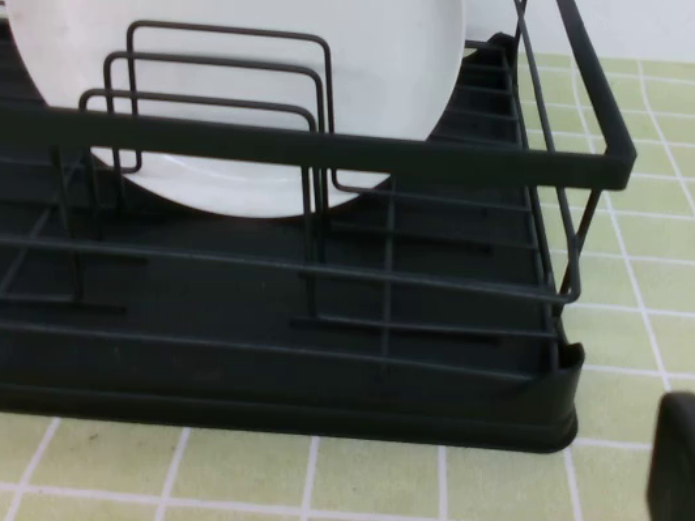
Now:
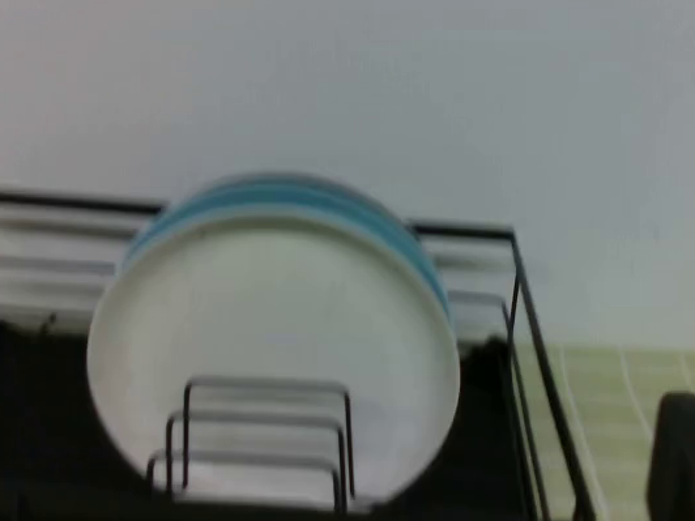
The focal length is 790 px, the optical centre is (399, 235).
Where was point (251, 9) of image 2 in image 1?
out of view
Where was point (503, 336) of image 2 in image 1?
[511, 32]
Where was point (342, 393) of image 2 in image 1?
[322, 44]
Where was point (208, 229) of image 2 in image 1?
out of view
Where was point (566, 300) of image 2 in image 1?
out of view
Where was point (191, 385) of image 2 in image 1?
[135, 27]
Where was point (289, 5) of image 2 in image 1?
out of view
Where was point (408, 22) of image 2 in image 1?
out of view
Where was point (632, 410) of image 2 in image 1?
[648, 116]
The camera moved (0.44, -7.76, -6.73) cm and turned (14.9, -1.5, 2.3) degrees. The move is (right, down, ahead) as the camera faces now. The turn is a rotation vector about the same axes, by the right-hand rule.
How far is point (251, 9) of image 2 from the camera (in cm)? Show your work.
Match in image 1: out of view, so can't triangulate
Depth ≈ 52.2 cm
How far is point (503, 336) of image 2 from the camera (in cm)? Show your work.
Match in image 1: (511, 32)
Lens distortion: small
Corrected for the turn = (511, 32) rotated by (-14.9, 1.5, -2.3) degrees = (524, 237)
Shift in y = 237 − 336 = -99 px
Pixels from centre = 237 − 235 = 2 px
Depth = (focal length × move down − pixels from centre × move ahead) / shift = (790 × (-7.76) − 2 × (-6.73)) / (-99) = (-6130.4 − (-13.46)) / (-99) = -6116.94 / (-99) = 61.8 cm
